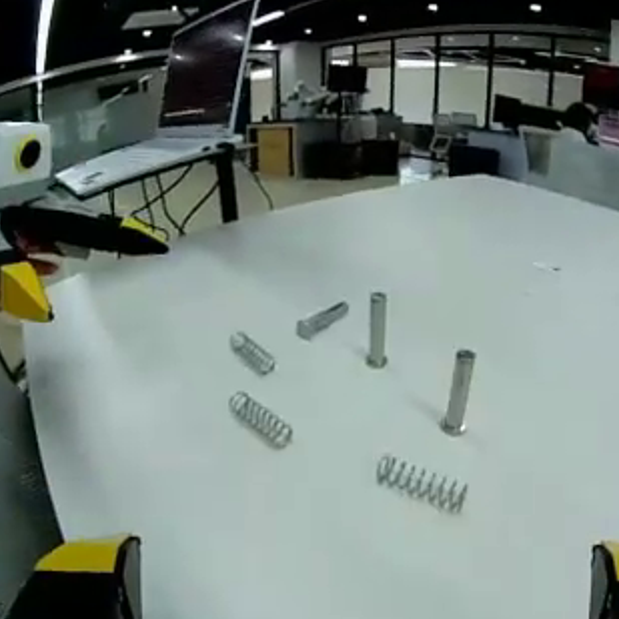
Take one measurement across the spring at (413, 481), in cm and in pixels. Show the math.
Physical size ≈ 5.3 cm
Edge pixels: (377, 467), (463, 501)
Size in the image = √((463 - 377)² + (501 - 467)²) = 92 px
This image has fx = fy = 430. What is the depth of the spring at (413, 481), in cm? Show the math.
Depth = focal length · physical size / size in the image = 430 · 5.3 / 92 = 24.8 cm
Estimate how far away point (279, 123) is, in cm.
449.9
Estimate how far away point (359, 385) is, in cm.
31.3
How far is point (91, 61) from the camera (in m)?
3.986
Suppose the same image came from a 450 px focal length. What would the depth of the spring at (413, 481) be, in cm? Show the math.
Depth = focal length · physical size / size in the image = 450 · 5.3 / 92 = 25.9 cm
